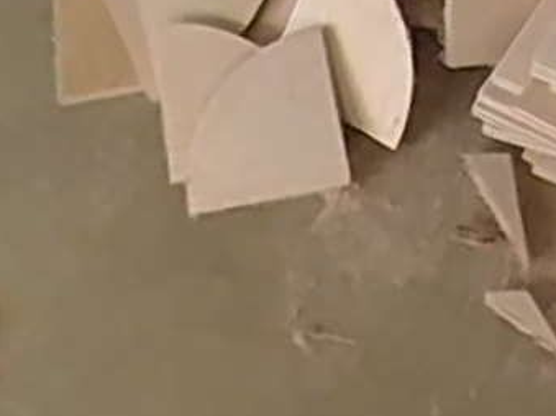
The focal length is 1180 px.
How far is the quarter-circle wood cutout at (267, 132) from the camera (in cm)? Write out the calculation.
Endpoints: (187, 149), (341, 122)
True size ≈ 9.6 cm
Size in the image = sqrt((341 - 187)^2 + (149 - 122)^2) = 156 px
Distance = focal length * true size / size in the image = 1180 * 9.6 / 156 = 72.6 cm
